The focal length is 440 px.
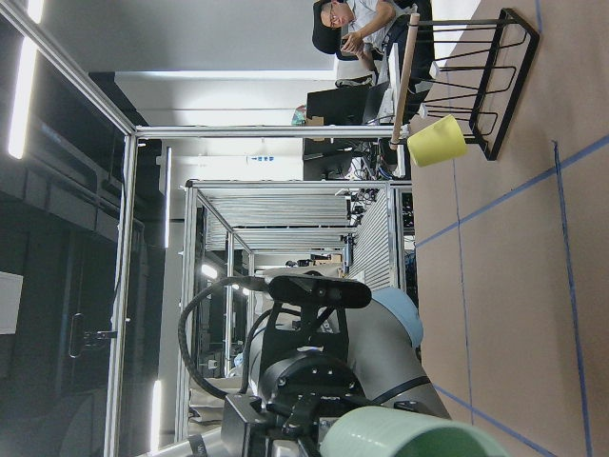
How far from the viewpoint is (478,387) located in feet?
2.975

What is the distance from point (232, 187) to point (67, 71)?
44.34 inches

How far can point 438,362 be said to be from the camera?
3.872ft

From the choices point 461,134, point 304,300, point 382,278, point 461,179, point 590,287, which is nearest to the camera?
point 304,300

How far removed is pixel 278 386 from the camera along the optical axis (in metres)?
0.312

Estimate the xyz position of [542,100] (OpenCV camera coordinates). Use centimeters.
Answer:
(34.7, -18.5, 64.3)

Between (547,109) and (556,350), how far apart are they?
343 mm

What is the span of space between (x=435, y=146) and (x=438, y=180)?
0.424 meters

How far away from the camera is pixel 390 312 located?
44.1 centimetres

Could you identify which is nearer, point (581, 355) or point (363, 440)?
point (363, 440)

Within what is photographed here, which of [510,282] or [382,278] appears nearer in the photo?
[510,282]

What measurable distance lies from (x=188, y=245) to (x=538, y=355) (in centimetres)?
162.6

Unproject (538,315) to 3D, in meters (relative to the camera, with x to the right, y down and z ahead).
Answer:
(0.353, 0.134, 0.667)

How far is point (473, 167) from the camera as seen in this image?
0.916m

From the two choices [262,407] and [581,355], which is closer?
[262,407]

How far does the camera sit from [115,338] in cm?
127.2

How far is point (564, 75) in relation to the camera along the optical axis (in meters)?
0.588

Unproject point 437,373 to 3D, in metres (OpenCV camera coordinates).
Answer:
(0.356, 0.397, 1.191)

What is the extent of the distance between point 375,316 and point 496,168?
19.82 inches

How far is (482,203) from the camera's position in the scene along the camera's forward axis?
0.872 metres

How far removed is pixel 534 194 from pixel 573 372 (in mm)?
259

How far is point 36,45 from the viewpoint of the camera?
38.29 inches

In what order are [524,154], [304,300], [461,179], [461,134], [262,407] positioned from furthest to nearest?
[461,179], [461,134], [524,154], [304,300], [262,407]
